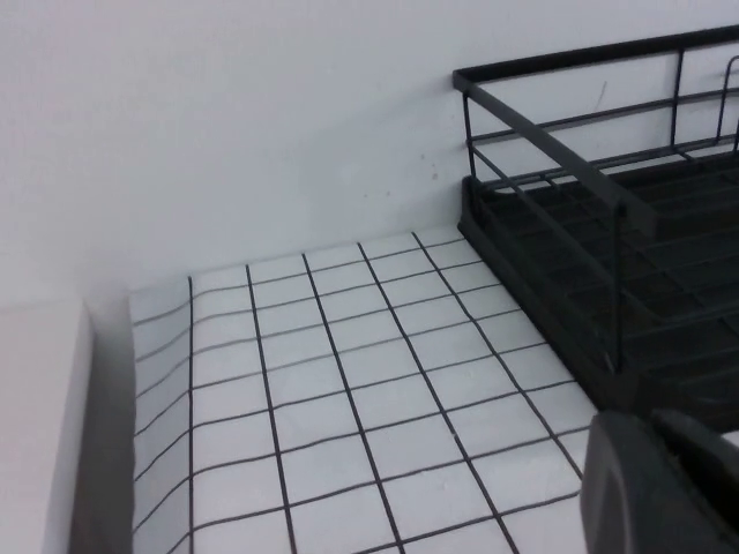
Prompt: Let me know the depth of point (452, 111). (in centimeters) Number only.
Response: 54.6

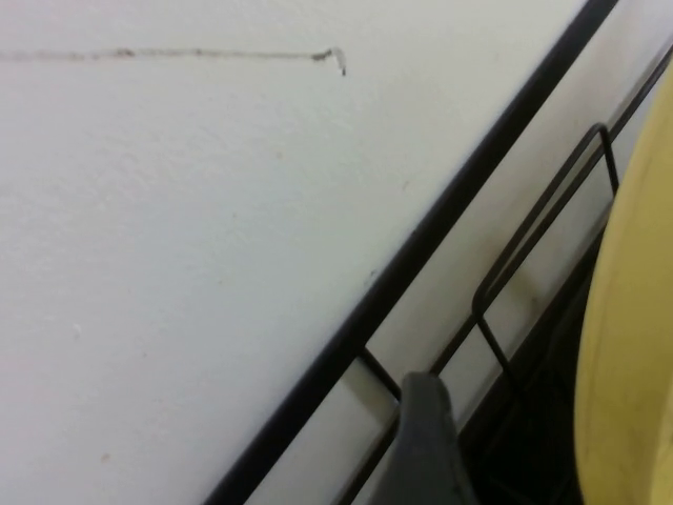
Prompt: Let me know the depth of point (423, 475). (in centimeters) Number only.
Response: 7.8

